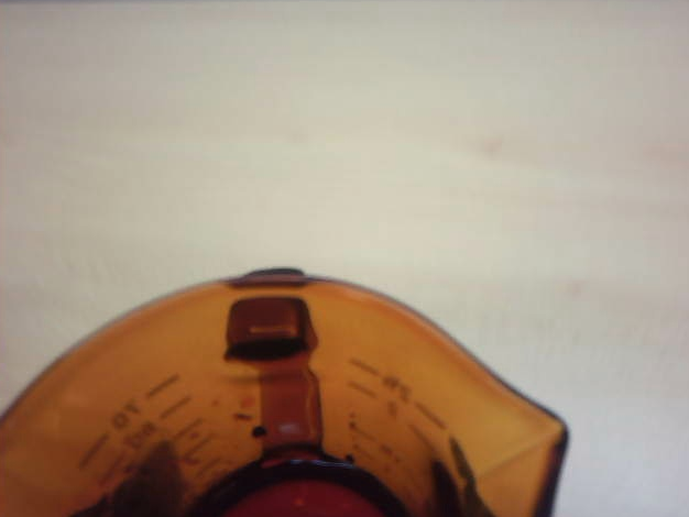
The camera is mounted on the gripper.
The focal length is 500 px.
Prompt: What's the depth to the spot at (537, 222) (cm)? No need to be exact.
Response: Approximately 19 cm.

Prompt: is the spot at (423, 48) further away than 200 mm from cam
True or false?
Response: True.

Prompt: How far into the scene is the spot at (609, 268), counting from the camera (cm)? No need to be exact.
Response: Approximately 17 cm.

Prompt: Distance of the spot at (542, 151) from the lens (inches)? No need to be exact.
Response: Approximately 9 in.

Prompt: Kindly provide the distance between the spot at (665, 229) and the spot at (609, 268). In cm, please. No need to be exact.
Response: Approximately 3 cm.

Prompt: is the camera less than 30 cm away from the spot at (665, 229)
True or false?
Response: True.

